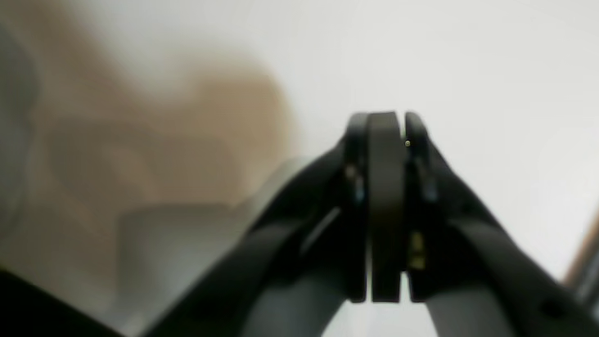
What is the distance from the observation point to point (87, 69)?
0.21m

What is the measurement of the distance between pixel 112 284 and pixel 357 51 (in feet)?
0.45

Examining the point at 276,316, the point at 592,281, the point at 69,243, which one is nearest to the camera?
the point at 276,316

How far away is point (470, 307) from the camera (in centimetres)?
7.2

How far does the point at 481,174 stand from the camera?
16.1 centimetres

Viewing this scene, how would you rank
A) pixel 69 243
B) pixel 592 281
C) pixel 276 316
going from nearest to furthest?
pixel 276 316 < pixel 592 281 < pixel 69 243

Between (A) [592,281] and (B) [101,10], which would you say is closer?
(A) [592,281]

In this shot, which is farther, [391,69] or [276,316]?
[391,69]

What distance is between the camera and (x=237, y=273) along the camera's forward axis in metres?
0.07

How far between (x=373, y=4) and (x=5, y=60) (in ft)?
0.53

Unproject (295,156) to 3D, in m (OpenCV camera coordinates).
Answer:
(-0.001, -0.005, 0.180)

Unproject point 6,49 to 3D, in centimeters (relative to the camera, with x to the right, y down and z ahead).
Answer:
(-12.4, -5.2, 21.7)

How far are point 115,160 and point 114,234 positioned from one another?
3.0 cm

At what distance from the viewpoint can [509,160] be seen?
159mm

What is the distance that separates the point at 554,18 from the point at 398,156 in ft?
0.36

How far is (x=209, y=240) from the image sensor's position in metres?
0.19

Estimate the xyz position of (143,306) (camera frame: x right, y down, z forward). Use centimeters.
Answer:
(-6.1, 5.5, 19.3)

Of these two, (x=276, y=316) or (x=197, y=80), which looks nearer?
(x=276, y=316)

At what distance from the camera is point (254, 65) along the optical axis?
187mm

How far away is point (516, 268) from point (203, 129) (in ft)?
0.48

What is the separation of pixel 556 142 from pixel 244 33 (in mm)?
132

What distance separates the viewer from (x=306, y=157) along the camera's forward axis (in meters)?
0.18

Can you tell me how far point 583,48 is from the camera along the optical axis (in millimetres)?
153
